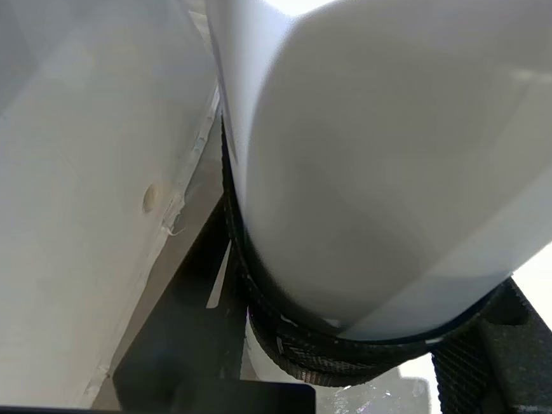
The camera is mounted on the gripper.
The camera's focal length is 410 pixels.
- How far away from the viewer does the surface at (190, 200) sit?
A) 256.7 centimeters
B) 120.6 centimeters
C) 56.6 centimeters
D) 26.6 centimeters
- D
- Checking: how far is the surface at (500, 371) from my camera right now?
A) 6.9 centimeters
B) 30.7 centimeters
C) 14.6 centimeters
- A
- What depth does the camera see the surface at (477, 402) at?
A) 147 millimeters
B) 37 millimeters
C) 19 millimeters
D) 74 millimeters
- D
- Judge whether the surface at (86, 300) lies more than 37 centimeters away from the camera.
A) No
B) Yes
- A
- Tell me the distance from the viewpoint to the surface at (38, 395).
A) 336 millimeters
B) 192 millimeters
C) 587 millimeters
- B
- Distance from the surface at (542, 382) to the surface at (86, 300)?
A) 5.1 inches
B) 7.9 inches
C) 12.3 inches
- B
